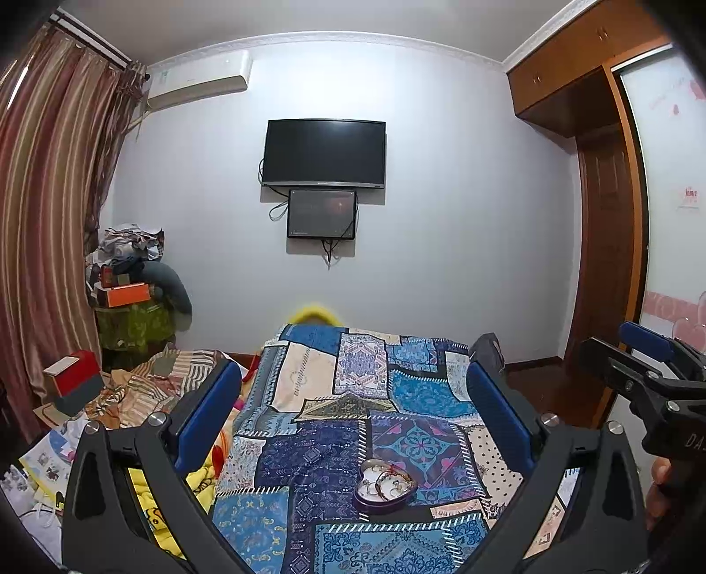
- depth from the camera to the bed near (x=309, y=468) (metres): 0.38
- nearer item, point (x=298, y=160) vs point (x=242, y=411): point (x=242, y=411)
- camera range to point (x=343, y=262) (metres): 1.65
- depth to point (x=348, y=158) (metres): 1.48
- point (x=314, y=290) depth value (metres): 1.67
